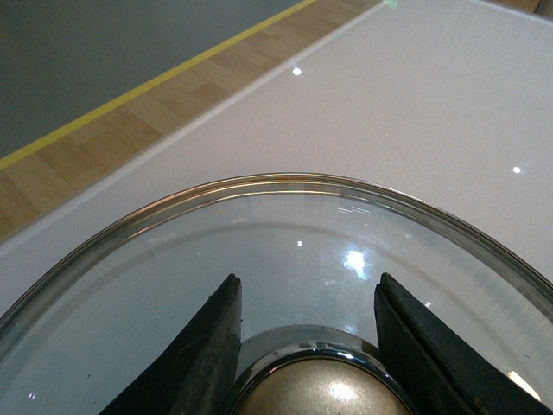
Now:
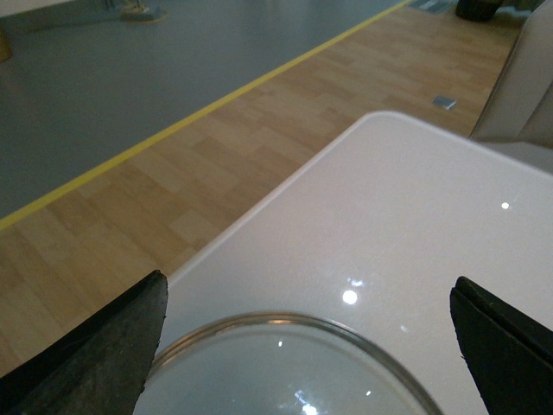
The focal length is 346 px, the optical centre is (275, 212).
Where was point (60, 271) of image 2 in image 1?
hidden
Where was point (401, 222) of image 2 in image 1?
[452, 94]
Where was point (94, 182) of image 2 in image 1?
[87, 128]
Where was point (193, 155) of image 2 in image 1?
[192, 100]
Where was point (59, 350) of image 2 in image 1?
on the gripper
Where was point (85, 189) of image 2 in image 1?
[78, 135]
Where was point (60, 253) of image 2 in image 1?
[52, 200]
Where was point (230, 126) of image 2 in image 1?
[232, 71]
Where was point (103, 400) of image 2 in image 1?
on the gripper
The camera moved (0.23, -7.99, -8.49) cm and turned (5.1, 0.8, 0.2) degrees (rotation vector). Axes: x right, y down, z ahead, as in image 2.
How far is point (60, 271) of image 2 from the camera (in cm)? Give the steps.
Match in image 1: hidden, so can't triangulate
Depth by eye ≈ 114.4 cm
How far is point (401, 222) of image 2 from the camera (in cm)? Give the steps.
Match in image 1: (452, 94)
Lens distortion: small
With the camera's turn undone = (452, 94) rotated by (-5.1, -0.8, -0.2) degrees = (441, 128)
Disparity in y = 128 - 222 = -94 px
Pixels from centre = 128 - 212 = -84 px
Depth = (focal length × move down - pixels from centre × move ahead) / disparity = (346 × (-7.99) - (-84) × (-8.49)) / (-94) = (-2764.54 - 713.16) / (-94) = -3477.7 / (-94) = 37.0 cm
